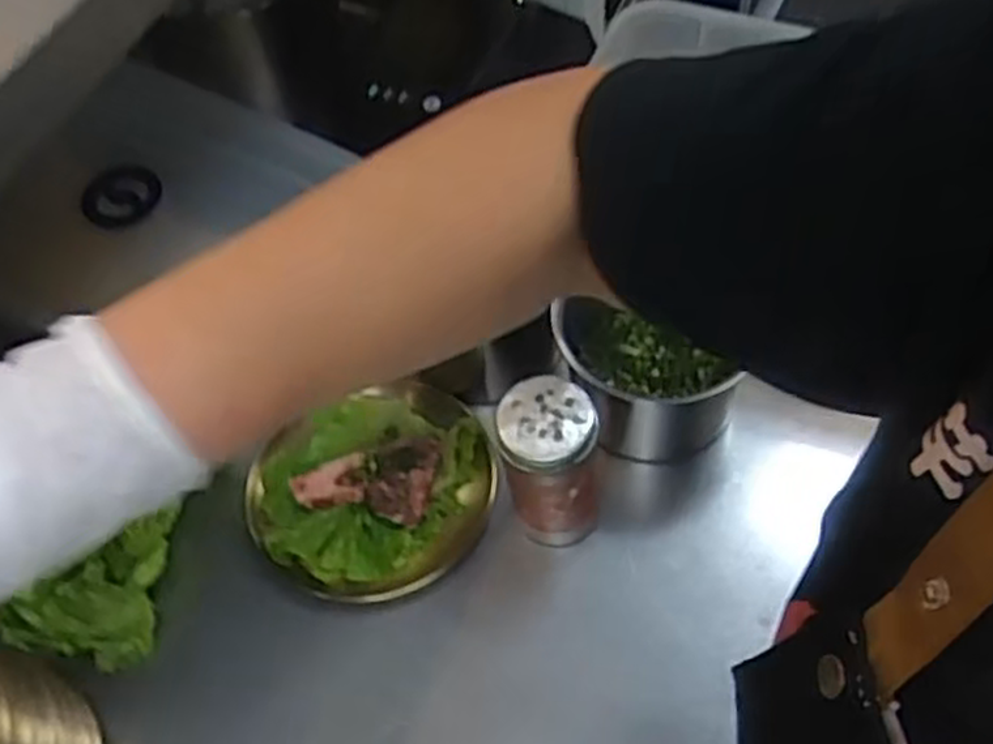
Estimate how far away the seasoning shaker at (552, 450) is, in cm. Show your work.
Edges: (538, 374), (566, 545)
True span ~ 10.8 cm
Apparent span = sqrt((566 - 538)**2 + (545 - 374)**2) = 173 px
Focal length ~ 970 px
Distance = focal length * true span / apparent span = 970 * 10.8 / 173 = 60.6 cm
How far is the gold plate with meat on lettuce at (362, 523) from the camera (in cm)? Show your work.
Edges: (244, 488), (498, 488)
True span ~ 17.1 cm
Apparent span = 498 - 244 = 254 px
Distance = focal length * true span / apparent span = 970 * 17.1 / 254 = 65.3 cm
